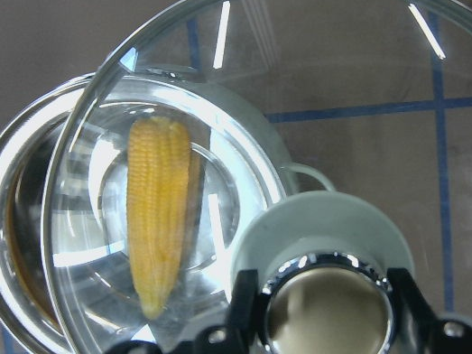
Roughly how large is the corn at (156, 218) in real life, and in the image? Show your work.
Real size ≈ 14.0 cm
Edges: (154, 318), (160, 117)
Apparent size = sqrt((160 - 154)^2 + (318 - 117)^2) = 201 px
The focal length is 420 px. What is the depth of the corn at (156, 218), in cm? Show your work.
Depth = focal length * real size / apparent size = 420 * 14.0 / 201 = 29.3 cm
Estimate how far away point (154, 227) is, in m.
0.296
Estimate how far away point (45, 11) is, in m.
0.417
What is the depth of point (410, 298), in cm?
13.1
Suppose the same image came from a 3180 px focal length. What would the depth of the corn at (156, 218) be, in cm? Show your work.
Depth = focal length * real size / apparent size = 3180 * 14.0 / 201 = 221.5 cm
